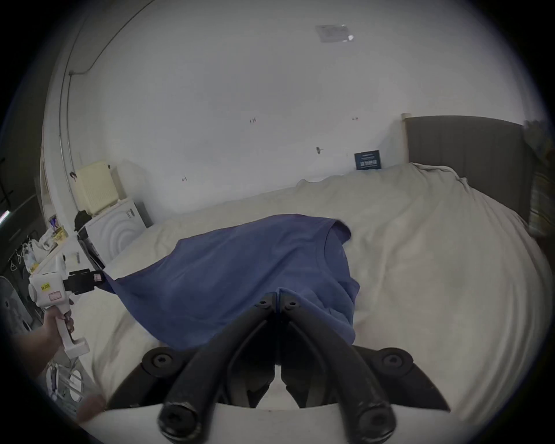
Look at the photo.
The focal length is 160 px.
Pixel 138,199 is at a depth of 126.0 centimetres.
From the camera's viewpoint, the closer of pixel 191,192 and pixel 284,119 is pixel 284,119.
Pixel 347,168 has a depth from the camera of 94.7 centimetres.
